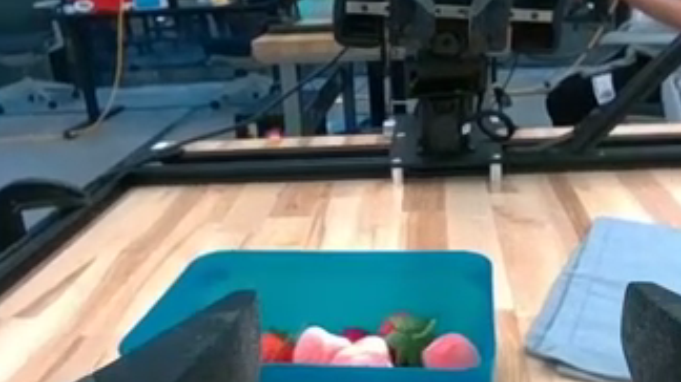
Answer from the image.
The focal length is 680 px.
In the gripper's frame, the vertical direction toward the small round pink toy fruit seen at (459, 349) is down.
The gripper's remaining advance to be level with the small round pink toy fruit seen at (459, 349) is 9.2in.
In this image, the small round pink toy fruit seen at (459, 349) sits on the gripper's right.
